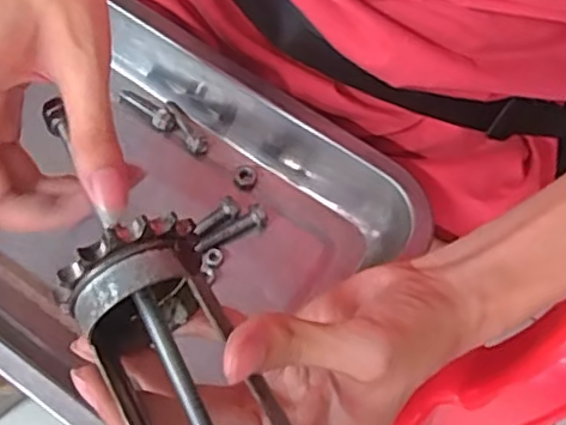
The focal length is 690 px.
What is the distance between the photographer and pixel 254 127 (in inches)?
17.18

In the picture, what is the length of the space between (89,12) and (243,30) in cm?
15.9

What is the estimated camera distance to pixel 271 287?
15.61 inches

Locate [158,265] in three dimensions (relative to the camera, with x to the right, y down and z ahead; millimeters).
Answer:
(-43, 18, 232)

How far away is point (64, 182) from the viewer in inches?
11.35

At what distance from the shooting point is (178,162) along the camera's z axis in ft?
1.41

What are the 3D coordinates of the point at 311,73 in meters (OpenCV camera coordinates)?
(0.015, -0.078, 0.397)

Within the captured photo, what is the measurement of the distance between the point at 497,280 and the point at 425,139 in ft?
0.51

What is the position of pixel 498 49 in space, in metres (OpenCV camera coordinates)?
(0.118, -0.090, 0.399)

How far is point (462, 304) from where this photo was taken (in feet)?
0.91

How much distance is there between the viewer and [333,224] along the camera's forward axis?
16.33 inches

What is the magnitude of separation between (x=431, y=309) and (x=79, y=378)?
13.1 cm

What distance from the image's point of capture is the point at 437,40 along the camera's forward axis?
0.39 meters

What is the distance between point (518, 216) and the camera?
1.025ft

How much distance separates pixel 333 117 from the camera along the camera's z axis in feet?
1.34

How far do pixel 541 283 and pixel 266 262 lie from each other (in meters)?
0.16
